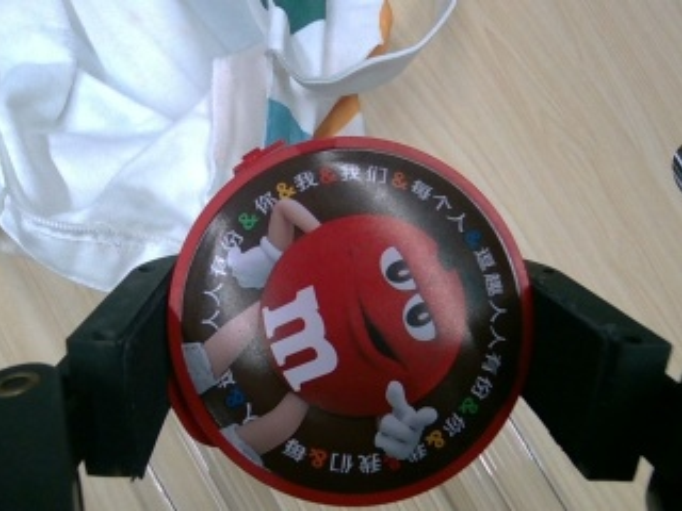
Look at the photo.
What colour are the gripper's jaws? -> The gripper's jaws are black.
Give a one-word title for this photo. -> Candy
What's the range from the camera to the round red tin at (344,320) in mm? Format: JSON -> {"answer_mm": 81}
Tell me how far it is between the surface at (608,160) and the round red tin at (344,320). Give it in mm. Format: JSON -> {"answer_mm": 336}
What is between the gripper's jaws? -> A round container with a cartoon candy character on it is between the jaws.
